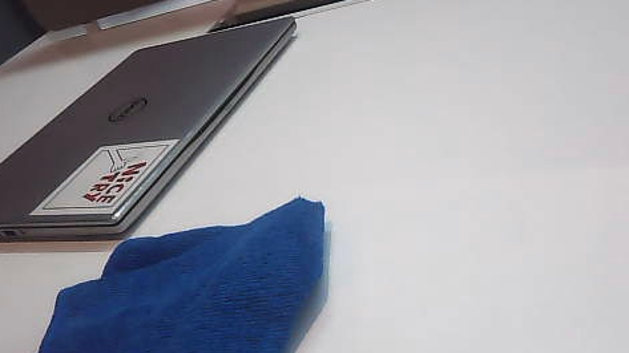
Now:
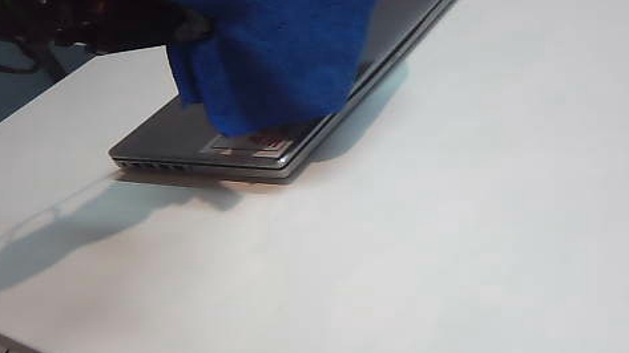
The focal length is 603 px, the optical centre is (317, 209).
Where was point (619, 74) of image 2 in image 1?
[421, 112]
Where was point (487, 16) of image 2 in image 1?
[313, 63]
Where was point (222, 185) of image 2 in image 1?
[57, 246]
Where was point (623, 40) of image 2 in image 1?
[425, 80]
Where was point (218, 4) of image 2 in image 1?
moved
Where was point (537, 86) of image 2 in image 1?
[355, 126]
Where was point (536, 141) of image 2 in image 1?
[354, 177]
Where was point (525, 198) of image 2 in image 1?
[344, 232]
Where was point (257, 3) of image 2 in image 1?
moved
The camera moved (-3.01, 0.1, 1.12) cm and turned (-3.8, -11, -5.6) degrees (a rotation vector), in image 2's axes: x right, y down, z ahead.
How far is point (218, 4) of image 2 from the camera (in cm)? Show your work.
In image 1: it moved, so can't triangulate
Estimated depth ≈ 40.2 cm
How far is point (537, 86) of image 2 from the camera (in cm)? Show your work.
In image 1: (355, 126)
Lens distortion: small
Without the rotation = (355, 126) rotated by (3.8, 11, 5.6) degrees = (486, 91)
Disparity in x = 486 − 537 = -51 px
Pixels from centre = 486 − 317 = 169 px
Depth = (focal length × move right − pixels from centre × move ahead) ÷ disparity = (603 × (-3.01) − 169 × 1.12) ÷ (-51) = (-1815.03 − 189.28) ÷ (-51) = -2004.31 ÷ (-51) = 39.3 cm
